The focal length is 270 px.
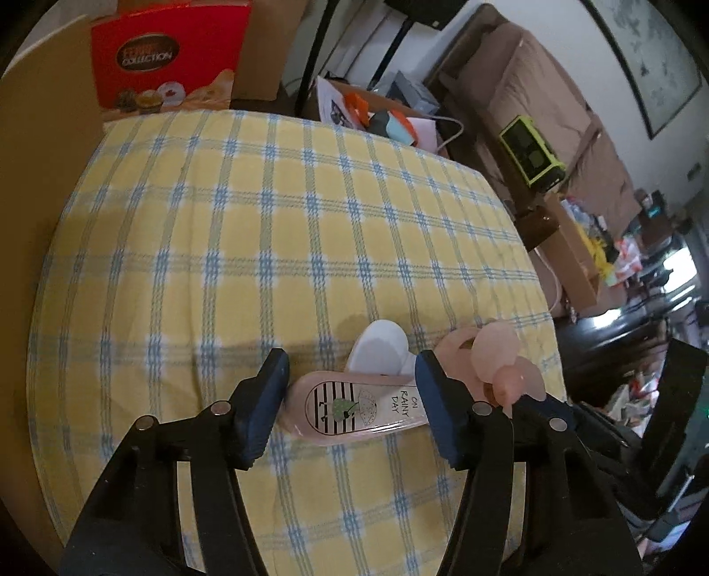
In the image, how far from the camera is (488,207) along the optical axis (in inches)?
10.47

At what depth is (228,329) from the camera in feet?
0.396

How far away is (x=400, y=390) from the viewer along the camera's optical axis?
0.126 m

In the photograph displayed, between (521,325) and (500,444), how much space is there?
7.47 inches

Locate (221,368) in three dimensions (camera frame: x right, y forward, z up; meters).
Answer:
(-0.060, 0.112, -0.038)

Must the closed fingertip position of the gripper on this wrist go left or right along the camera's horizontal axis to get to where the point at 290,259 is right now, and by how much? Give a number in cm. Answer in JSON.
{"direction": "left", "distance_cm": 3.4}

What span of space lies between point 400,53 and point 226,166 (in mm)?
943

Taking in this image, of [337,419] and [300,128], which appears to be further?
[300,128]

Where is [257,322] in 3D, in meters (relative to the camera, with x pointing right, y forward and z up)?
(-0.047, 0.128, -0.018)

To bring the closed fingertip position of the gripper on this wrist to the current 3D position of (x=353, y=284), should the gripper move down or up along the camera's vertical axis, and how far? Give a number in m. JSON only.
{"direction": "up", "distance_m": 0.036}

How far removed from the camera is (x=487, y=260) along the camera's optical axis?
223mm

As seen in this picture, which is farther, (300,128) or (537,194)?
(537,194)

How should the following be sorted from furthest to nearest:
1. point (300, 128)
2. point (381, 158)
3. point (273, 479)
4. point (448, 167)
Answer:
point (448, 167)
point (381, 158)
point (300, 128)
point (273, 479)

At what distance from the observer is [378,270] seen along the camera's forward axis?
16.9 cm

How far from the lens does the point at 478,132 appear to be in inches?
20.63

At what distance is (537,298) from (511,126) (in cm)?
42.0

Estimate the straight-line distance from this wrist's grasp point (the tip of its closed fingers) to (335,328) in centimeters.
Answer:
2.0

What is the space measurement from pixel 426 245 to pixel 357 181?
7.1 cm

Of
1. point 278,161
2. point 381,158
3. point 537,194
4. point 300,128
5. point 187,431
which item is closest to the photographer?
point 187,431

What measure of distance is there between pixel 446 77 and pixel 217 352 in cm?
99.1

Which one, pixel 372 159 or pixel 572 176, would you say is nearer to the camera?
pixel 372 159

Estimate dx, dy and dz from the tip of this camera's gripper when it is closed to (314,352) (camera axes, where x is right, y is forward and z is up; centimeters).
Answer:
(-1.9, 0.3, 0.2)

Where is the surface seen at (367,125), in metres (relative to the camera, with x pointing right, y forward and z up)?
(0.032, 0.524, 0.351)

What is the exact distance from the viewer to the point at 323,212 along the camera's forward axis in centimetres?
17.2

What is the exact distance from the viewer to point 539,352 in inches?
8.16

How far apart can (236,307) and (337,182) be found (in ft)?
0.376

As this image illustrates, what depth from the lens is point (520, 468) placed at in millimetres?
150
